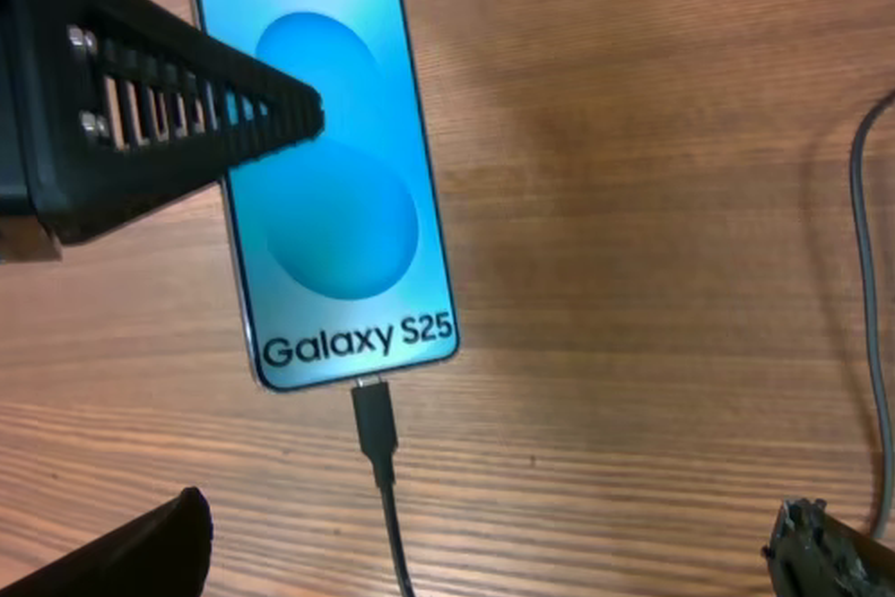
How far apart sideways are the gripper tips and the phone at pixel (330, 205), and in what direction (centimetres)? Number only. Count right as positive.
-5.2

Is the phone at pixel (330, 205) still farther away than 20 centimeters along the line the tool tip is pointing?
nope

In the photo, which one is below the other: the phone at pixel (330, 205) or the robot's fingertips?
the robot's fingertips

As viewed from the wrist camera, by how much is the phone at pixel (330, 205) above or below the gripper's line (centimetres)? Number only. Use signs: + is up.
2.5

